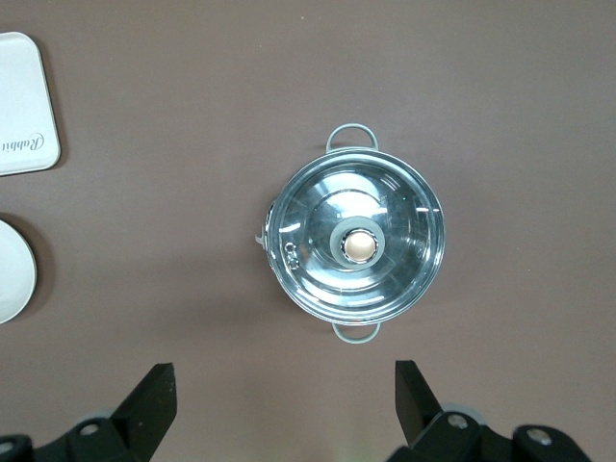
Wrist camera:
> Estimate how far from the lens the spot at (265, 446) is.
0.691 meters
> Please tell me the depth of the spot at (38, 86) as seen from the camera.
0.613 meters
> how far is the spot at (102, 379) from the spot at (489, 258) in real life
0.732 meters
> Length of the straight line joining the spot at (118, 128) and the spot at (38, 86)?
0.145 meters
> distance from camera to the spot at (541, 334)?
0.655 meters
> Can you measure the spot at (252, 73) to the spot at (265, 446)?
0.666 meters
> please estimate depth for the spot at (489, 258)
0.639 meters
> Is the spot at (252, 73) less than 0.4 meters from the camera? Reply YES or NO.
NO
